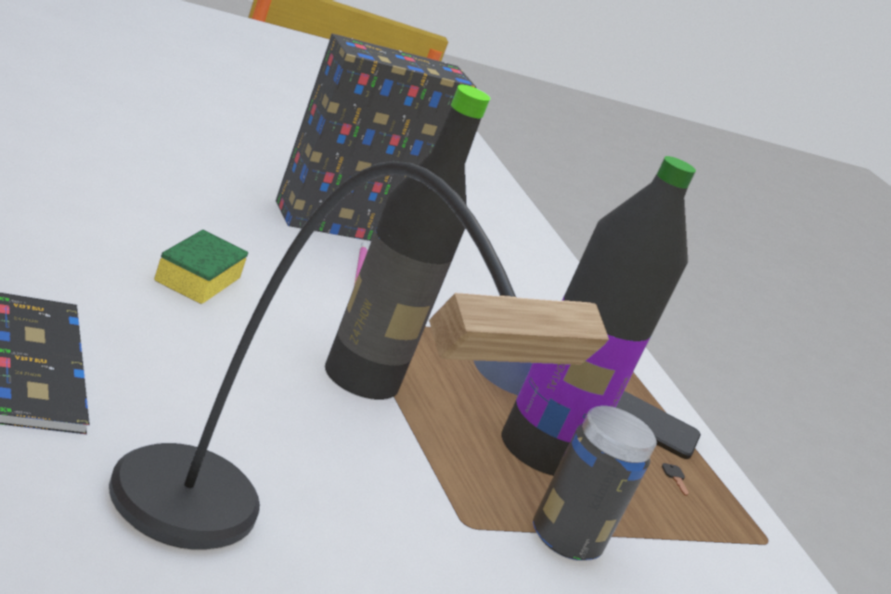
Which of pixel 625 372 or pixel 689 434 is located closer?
pixel 625 372

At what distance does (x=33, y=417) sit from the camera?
0.970 meters

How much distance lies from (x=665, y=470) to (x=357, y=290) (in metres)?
0.367

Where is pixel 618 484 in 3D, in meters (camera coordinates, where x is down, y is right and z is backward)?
(0.153, 0.142, -1.040)

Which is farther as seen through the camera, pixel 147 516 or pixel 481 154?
pixel 481 154

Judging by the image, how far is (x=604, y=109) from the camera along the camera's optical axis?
20.457 ft

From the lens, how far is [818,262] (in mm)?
5291

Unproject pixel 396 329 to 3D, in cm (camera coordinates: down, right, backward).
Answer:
(2.9, -4.4, -115.8)

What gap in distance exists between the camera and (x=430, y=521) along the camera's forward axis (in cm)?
105.7

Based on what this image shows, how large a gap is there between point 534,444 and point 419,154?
0.434m

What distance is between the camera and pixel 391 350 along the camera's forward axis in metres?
1.169

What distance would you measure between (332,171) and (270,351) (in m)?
0.312

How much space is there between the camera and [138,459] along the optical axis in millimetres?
957

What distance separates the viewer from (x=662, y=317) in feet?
13.538

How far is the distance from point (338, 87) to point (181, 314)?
0.337 m

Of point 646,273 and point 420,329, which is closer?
point 646,273

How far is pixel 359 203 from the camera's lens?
4.853 ft

